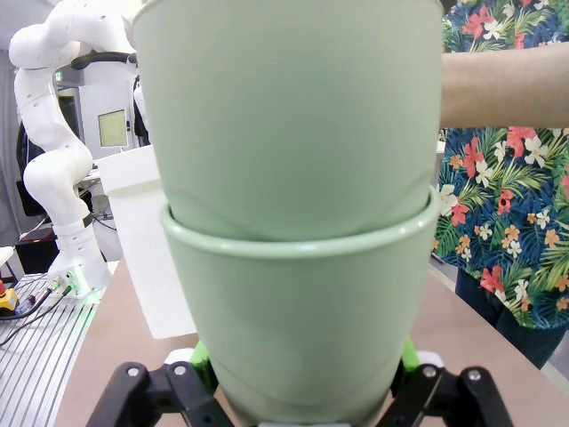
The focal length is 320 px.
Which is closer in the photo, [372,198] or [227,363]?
[372,198]

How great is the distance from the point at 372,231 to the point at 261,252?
0.023 metres

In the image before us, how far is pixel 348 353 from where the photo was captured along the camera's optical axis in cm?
7.4

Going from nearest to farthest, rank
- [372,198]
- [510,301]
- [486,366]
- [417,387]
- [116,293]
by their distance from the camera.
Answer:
1. [372,198]
2. [417,387]
3. [486,366]
4. [510,301]
5. [116,293]

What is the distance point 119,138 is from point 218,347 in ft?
9.545

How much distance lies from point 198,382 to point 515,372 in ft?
1.112

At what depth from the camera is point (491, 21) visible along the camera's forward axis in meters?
0.331

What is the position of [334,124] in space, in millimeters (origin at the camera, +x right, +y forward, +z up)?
(10, 53, 17)

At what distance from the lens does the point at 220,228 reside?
65 mm

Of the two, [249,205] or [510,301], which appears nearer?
[249,205]

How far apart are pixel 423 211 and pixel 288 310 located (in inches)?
1.48

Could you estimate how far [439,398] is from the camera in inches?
3.20

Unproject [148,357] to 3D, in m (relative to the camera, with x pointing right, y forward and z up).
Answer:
(-0.178, 0.394, -0.182)

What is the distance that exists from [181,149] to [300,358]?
0.055 metres

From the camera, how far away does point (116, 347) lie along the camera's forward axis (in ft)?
1.378

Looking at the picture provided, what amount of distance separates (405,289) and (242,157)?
4.8 centimetres

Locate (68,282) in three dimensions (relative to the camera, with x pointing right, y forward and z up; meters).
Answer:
(-0.608, 0.791, -0.169)

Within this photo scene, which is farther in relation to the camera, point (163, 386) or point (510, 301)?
point (510, 301)

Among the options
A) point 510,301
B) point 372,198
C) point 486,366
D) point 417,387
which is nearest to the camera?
point 372,198

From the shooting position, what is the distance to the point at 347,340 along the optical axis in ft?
0.235

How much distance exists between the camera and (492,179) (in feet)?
1.399

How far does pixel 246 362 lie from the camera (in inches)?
3.13

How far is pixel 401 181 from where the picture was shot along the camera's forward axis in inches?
2.43
